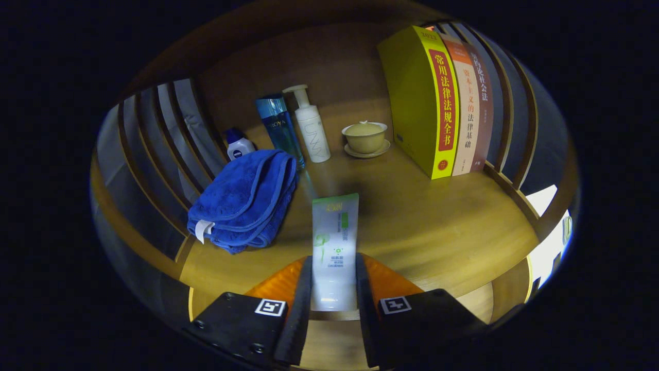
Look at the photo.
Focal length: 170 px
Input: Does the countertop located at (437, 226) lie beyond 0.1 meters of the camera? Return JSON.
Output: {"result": true}
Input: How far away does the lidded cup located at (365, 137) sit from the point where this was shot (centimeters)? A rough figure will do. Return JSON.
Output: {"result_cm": 29}
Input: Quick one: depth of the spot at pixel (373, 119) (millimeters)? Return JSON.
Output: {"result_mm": 339}
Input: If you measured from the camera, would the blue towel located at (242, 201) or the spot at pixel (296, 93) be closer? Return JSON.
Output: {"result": "blue towel located at (242, 201)"}
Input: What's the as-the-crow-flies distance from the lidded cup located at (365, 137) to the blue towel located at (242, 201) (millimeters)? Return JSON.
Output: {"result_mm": 235}
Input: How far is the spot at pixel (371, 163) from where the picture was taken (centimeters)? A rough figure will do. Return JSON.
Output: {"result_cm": 32}
